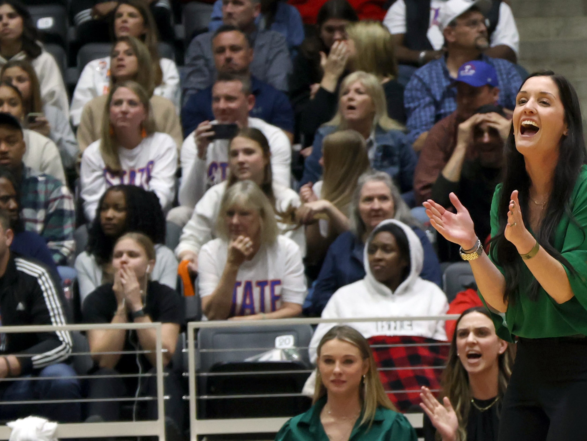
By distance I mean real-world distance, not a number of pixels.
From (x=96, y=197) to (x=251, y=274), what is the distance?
1.96m

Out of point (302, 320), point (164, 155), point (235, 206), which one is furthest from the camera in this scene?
point (164, 155)

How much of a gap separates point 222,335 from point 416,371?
1.10 meters

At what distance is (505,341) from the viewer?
8.02 m

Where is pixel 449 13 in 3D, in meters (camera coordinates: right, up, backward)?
(1.03, 1.36, -13.69)

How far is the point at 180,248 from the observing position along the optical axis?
11.0 meters

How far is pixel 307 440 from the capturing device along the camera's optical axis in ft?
25.7

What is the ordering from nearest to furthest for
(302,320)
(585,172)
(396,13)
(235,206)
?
(585,172), (302,320), (235,206), (396,13)

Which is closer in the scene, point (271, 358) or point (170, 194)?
point (271, 358)

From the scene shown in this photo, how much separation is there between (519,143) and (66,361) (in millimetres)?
5175

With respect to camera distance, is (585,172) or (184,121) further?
(184,121)

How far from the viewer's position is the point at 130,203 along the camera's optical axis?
10.7m

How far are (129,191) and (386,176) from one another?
4.46 ft

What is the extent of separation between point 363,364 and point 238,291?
6.88ft

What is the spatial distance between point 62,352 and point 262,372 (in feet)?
2.90

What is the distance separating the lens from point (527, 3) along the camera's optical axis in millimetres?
15542

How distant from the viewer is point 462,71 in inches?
456

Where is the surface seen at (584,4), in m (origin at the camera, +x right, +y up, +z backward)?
(2.11, 1.57, -15.04)

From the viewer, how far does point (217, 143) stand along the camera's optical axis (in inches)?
473

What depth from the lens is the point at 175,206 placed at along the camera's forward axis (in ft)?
41.6

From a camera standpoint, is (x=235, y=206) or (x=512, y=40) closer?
(x=235, y=206)

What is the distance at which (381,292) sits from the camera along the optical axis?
971 cm

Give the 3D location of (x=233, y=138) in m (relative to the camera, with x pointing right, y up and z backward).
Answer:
(-0.33, 0.45, -11.34)
